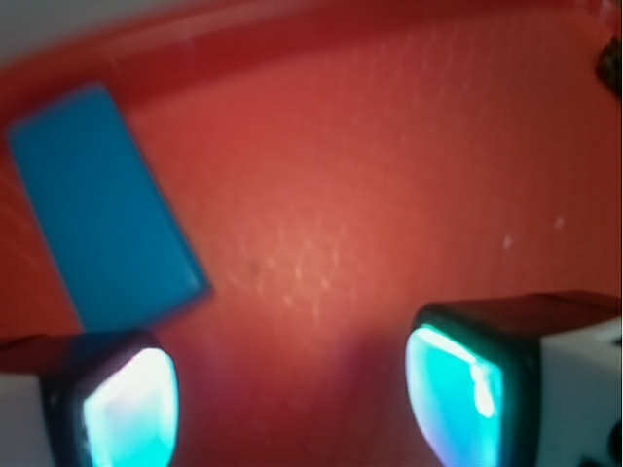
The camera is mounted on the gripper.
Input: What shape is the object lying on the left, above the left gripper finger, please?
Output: Rectangular
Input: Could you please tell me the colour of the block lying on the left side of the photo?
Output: Blue
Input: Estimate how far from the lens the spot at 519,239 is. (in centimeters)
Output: 11.1
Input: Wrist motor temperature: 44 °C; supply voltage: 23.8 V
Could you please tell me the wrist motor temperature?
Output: 44 °C
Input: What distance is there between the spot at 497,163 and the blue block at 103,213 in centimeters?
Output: 13.7
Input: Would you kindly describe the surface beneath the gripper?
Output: It is a slightly shiny red surface with what looks like a raised edge, like a tray.
